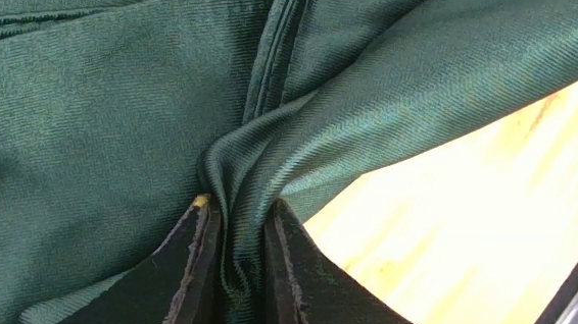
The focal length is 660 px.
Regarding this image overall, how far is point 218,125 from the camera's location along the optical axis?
15.9 centimetres

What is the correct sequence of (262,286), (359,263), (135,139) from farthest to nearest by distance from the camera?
1. (359,263)
2. (135,139)
3. (262,286)

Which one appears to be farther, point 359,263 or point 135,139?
point 359,263

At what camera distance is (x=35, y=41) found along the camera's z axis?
13.5 centimetres

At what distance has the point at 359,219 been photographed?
0.624 feet

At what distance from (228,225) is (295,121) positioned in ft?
0.087

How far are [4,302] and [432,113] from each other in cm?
10.4

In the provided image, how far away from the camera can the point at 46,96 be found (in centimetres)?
14.0

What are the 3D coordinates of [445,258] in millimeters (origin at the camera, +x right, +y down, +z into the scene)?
(48, 30, 211)

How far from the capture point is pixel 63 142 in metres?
0.145

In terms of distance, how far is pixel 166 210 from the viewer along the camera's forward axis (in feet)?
0.516

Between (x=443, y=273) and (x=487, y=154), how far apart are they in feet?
0.130

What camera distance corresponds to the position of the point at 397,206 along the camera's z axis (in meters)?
0.195

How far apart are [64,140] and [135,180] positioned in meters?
0.019

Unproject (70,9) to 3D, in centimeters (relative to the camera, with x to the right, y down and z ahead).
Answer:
(-4.7, -3.3, 13.9)

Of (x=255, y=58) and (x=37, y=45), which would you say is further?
(x=255, y=58)

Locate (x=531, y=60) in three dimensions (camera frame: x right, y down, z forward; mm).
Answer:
(52, -22, 146)

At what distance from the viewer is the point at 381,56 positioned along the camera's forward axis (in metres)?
0.149

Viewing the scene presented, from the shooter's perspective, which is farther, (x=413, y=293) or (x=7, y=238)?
(x=413, y=293)

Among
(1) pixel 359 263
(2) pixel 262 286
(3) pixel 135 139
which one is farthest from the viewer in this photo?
(1) pixel 359 263

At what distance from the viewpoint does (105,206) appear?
0.496 ft

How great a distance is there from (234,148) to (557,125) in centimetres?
11.7

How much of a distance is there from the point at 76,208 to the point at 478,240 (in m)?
0.128
